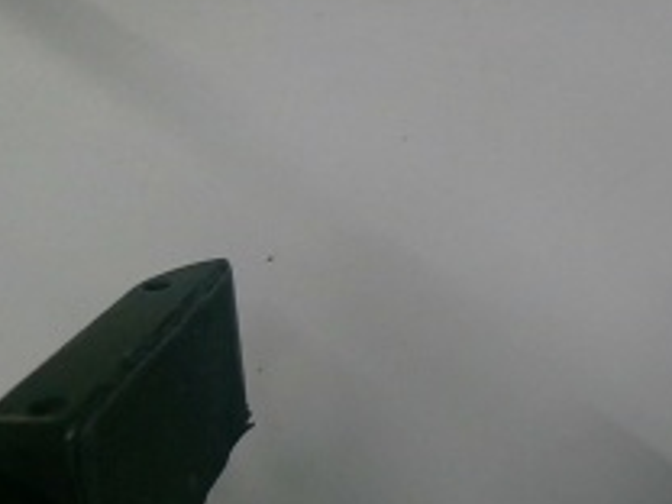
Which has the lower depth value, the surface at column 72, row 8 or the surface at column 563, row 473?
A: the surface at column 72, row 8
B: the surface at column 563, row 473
B: the surface at column 563, row 473
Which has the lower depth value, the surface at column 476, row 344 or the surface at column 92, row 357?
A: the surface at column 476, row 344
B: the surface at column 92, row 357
B: the surface at column 92, row 357
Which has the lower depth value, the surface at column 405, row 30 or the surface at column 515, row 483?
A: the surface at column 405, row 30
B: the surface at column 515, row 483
B: the surface at column 515, row 483
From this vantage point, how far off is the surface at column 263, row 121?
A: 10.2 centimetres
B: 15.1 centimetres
B: 15.1 centimetres
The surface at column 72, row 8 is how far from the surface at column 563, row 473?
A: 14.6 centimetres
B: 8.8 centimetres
A: 14.6 centimetres
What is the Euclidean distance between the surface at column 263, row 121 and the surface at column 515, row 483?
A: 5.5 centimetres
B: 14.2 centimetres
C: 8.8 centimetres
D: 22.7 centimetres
C: 8.8 centimetres
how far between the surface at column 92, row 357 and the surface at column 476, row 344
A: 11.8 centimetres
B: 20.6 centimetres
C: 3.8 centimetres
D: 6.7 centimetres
D: 6.7 centimetres
